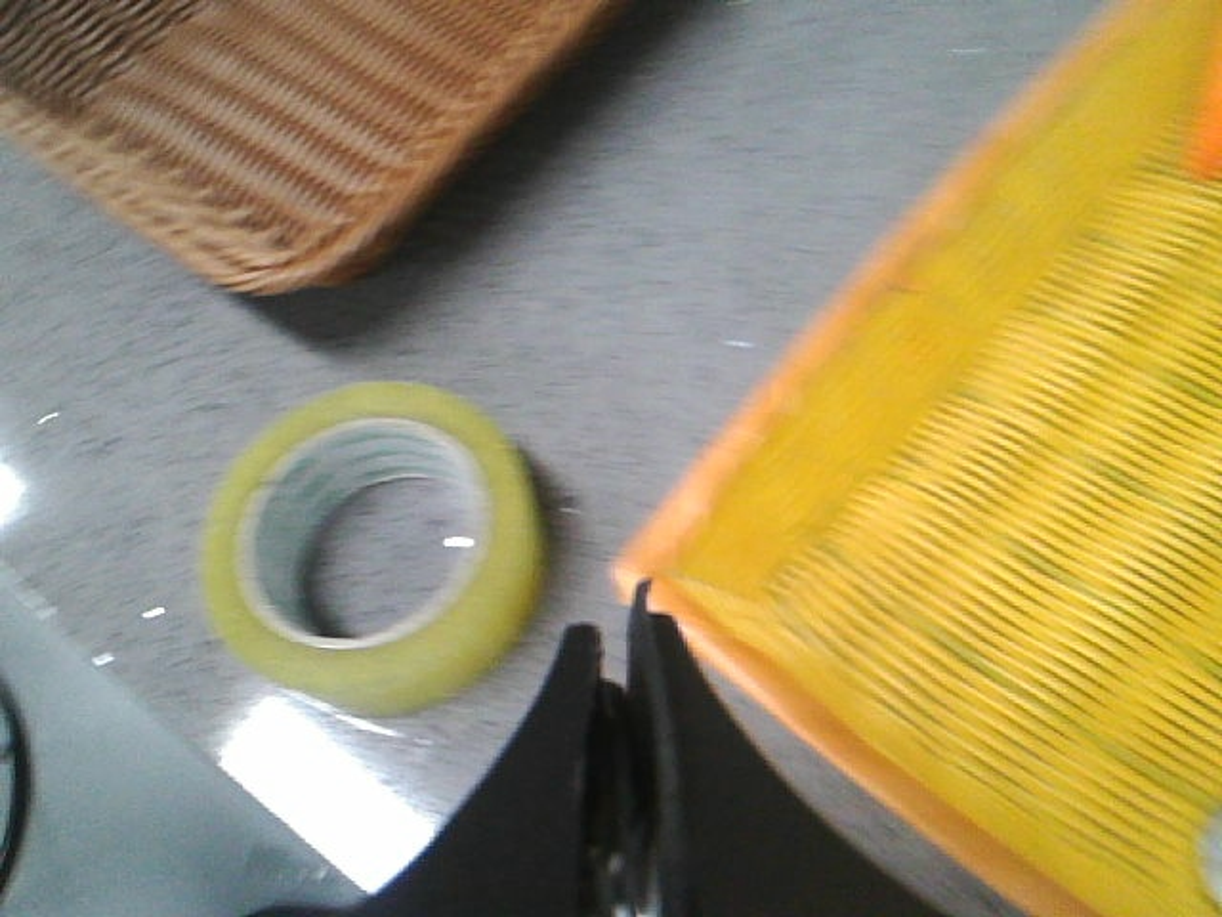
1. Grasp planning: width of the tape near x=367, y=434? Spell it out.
five inches
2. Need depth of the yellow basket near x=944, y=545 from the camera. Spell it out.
thirteen inches
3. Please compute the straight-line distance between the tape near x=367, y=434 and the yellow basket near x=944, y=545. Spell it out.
eight inches
